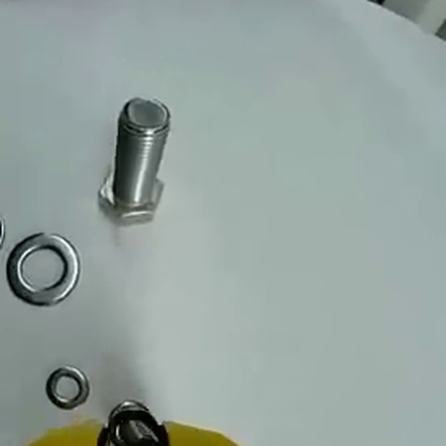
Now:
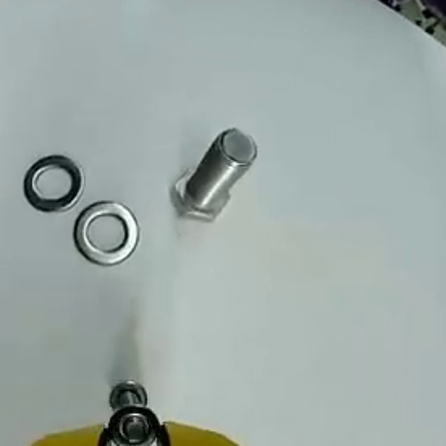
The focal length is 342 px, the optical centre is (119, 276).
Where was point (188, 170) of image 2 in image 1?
[109, 170]
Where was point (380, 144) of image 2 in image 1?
[296, 90]
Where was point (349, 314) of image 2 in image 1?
[332, 263]
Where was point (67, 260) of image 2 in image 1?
[10, 310]
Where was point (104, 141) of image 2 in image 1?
[14, 176]
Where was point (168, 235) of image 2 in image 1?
[109, 248]
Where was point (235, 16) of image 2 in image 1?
[114, 21]
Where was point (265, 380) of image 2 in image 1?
[271, 365]
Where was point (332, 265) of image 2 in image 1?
[294, 221]
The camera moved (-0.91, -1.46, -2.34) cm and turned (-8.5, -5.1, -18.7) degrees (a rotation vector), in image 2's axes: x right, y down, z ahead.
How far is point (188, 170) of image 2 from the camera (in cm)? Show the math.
Same point in image 1: (109, 170)
Lens distortion: too large to triangulate
Depth ≈ 19.9 cm
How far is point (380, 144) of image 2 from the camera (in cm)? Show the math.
Same point in image 1: (296, 90)
Lens distortion: too large to triangulate
Depth ≈ 21.6 cm
